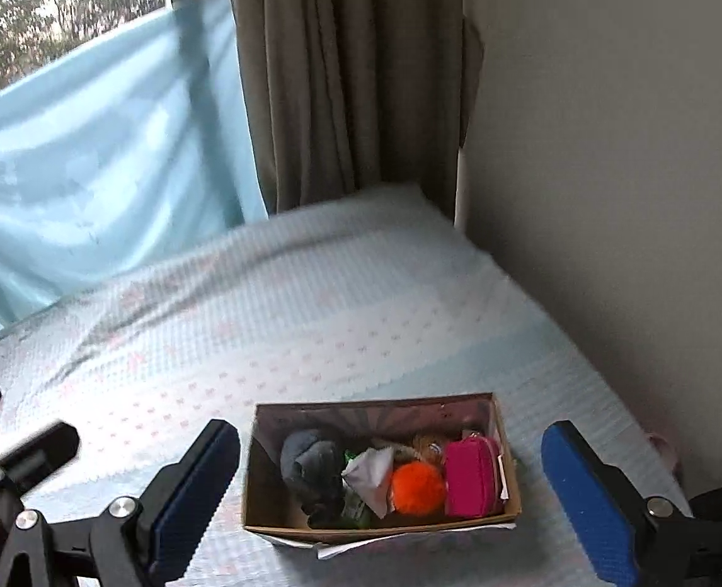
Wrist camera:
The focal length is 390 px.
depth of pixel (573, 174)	63.9 cm.
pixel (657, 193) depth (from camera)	46.9 cm.
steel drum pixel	Not visible.
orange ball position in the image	(418, 487)
